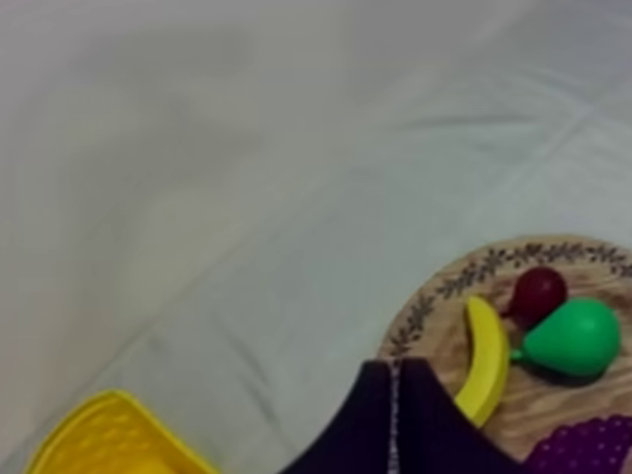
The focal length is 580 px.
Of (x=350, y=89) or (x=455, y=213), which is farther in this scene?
(x=350, y=89)

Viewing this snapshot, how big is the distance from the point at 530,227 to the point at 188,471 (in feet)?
1.414

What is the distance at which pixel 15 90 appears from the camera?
0.487 m

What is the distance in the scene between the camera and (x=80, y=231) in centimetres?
58.8

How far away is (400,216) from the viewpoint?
66.3 cm

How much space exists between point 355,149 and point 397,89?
0.103 meters

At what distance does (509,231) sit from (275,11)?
0.355 meters

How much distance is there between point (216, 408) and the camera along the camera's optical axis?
582 millimetres

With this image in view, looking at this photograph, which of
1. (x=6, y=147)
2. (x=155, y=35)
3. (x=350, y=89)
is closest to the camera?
(x=6, y=147)

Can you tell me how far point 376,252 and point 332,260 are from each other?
0.165ft

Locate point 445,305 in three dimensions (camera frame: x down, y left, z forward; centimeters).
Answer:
(6.7, -12.7, 56.1)

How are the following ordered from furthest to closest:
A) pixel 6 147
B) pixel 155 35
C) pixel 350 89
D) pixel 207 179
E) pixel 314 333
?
pixel 350 89 > pixel 207 179 > pixel 314 333 > pixel 155 35 > pixel 6 147

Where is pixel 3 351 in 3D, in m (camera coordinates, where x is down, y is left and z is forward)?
(0.124, 0.356, 0.579)

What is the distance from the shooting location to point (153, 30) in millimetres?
546

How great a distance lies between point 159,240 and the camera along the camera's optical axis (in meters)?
0.652

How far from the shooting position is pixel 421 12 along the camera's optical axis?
28.69 inches

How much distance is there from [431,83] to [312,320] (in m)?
0.385

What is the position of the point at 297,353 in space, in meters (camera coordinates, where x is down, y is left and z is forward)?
(0.120, 0.019, 0.593)

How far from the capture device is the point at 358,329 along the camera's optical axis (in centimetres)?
58.8

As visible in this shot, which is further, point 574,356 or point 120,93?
point 120,93

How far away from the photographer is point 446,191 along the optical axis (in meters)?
0.663

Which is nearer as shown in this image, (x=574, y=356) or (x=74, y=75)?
(x=574, y=356)

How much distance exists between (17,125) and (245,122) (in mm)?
260
